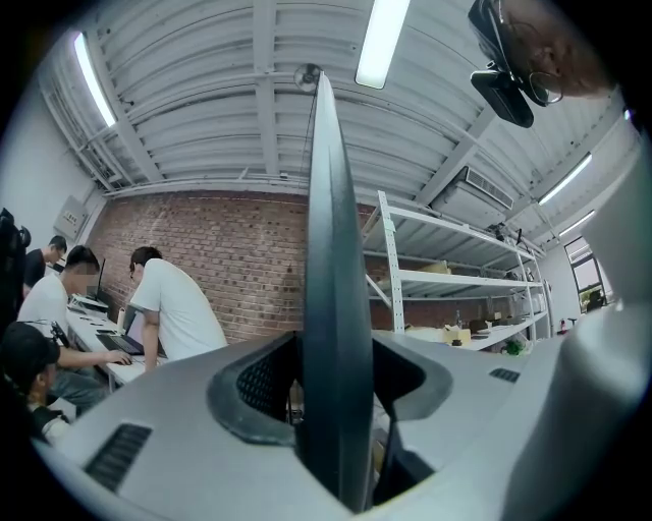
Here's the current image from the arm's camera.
A string stretched from the spot at pixel (383, 288) to the white metal shelving rack at (391, 265) would measure 1 foot.
Between the spot at pixel (383, 288) and the white metal shelving rack at (391, 265), the lens is nearest to the white metal shelving rack at (391, 265).
Seen from the camera, the spot at pixel (439, 301) lies at a depth of 5 feet.
The spot at pixel (241, 210) sits 5 feet from the camera.
The distance between the camera and the spot at pixel (396, 194) comes out to 7 feet.
In the real scene, the spot at pixel (439, 301) and the spot at pixel (396, 194) are separated by 5 feet, point to point.
From the spot at pixel (432, 329) to the spot at pixel (384, 146) it is 6 feet.
